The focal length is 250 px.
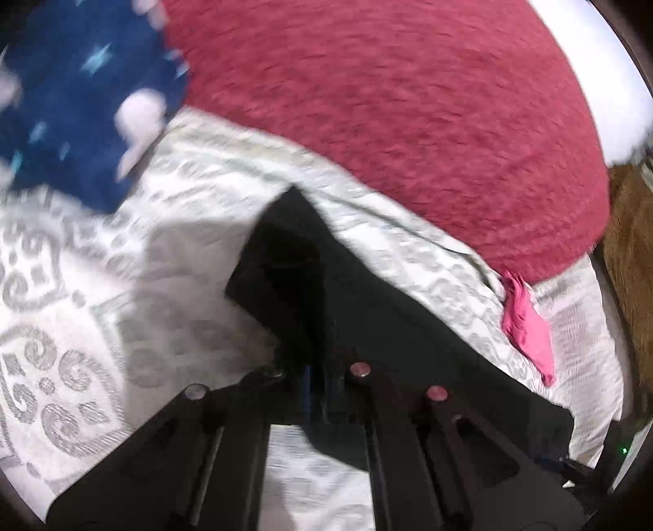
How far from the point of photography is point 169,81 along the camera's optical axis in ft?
0.598

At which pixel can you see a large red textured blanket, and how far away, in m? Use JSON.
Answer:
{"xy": [408, 123], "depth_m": 0.256}

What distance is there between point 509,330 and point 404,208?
31.3 centimetres

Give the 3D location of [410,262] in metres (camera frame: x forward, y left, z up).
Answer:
(0.287, -0.112, -0.001)

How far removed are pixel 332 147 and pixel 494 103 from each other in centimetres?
23.1

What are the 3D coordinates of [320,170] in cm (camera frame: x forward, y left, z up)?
(27.9, -0.4, 10.5)

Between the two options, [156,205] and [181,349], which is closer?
[181,349]

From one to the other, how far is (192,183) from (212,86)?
13.5cm

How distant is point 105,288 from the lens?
12.6cm

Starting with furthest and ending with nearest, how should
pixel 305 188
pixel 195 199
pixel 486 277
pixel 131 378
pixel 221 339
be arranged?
pixel 486 277
pixel 305 188
pixel 195 199
pixel 221 339
pixel 131 378

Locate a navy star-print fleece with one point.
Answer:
(74, 102)

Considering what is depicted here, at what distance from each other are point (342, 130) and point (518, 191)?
29.7 cm

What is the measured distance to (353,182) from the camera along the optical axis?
29.6cm

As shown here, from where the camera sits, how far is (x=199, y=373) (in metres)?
0.132

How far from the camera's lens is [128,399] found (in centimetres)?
10.0

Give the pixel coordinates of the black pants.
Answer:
(294, 278)

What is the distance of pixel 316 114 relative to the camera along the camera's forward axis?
25.6cm

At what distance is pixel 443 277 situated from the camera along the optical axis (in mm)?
308

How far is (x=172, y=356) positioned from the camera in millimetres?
130
